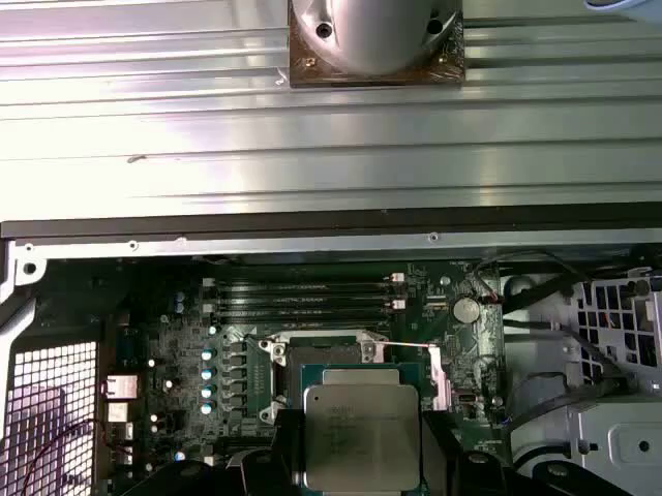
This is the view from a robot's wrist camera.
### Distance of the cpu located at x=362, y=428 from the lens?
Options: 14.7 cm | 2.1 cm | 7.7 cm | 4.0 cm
14.7 cm

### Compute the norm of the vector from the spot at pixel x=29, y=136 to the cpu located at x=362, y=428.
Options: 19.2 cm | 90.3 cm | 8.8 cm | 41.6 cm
41.6 cm

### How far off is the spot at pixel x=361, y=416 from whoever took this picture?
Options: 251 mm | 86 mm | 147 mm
147 mm

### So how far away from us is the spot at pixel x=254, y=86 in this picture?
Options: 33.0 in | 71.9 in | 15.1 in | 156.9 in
15.1 in

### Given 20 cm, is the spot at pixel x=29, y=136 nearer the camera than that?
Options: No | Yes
No

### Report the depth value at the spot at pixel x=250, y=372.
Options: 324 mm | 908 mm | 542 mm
324 mm

